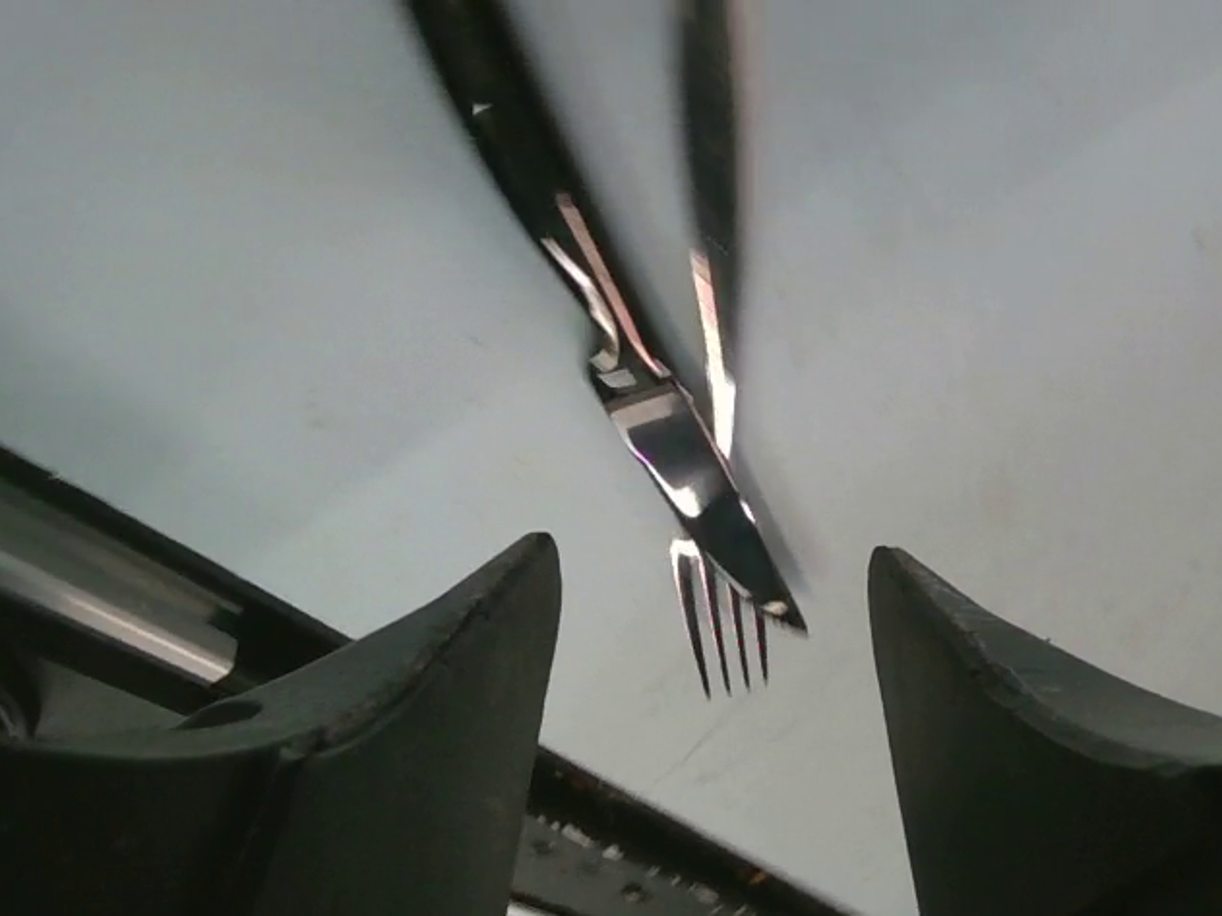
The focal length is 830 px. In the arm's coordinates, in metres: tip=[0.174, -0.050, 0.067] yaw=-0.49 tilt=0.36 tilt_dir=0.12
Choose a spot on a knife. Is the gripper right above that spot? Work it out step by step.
Knife: at (665, 436)
Where the gripper would land: (631, 388)
Offset right in the picture ≈ 0.008 m
Offset up in the picture ≈ -0.016 m
Picture right, in the arm's axes = (cos(yaw), sin(yaw)) = (cos(-0.49), sin(-0.49)) = (0.882, -0.471)
Picture up, in the arm's axes = (-sin(yaw), cos(yaw)) = (0.471, 0.882)
Move = offset right * picture right + offset up * picture up = 0.008 * (0.882, -0.471) + (-0.016) * (0.471, 0.882) = (0.000, -0.018) m
Target = tip + move = (0.174, -0.050) + (0.000, -0.018) = (0.174, -0.068) m
Distance to move = sqrt(0.000^2 + (-0.018)^2) = 0.018 m
Lined up (within 0.02 m)? 0.018 < 0.02, so yes
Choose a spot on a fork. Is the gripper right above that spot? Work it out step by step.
Fork: at (733, 636)
Where the gripper would land: (631, 388)
Offset right in the picture ≈ 0.027 m
Offset up in the picture ≈ -0.104 m
Picture right, in the arm's axes = (cos(yaw), sin(yaw)) = (cos(-0.49), sin(-0.49)) = (0.882, -0.471)
Picture up, in the arm's axes = (-sin(yaw), cos(yaw)) = (0.471, 0.882)
Move = offset right * picture right + offset up * picture up = 0.027 * (0.882, -0.471) + (-0.104) * (0.471, 0.882) = (-0.025, -0.104) m
Target = tip + move = (0.174, -0.050) + (-0.025, -0.104) = (0.149, -0.154) m
Distance to move = sqrt((-0.025)^2 + (-0.104)^2) = 0.107 m
Lined up (within 0.02 m)? 0.107 >= 0.02, so no
